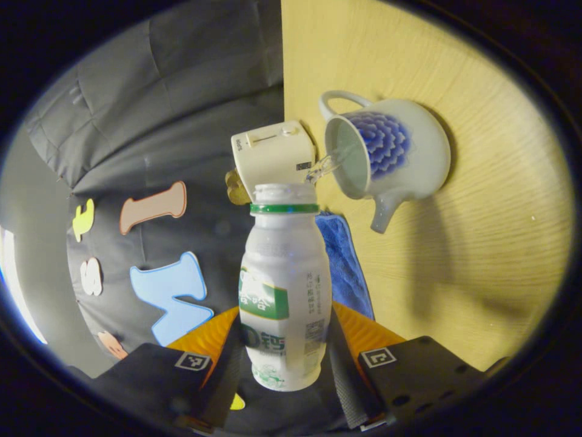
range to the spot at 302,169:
418 mm
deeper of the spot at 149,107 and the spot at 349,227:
the spot at 149,107
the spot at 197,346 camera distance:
75 mm
